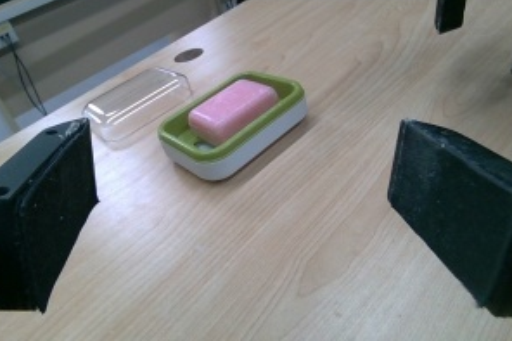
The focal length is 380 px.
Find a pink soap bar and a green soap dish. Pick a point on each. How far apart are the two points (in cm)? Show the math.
Pink soap bar: pixel (232, 108), depth ≈ 34.6 cm
Green soap dish: pixel (210, 161), depth ≈ 31.3 cm
Offset across the image ≈ 5.1 cm
Depth offset = 34.6 − 31.3 = 3.3 cm
Straight-line distance = √(offset across the image² + depth offset²) = √(5.1² + 3.3²) = 6.1 cm
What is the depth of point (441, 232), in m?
0.082
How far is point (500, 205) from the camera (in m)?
0.067
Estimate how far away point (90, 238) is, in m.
0.322
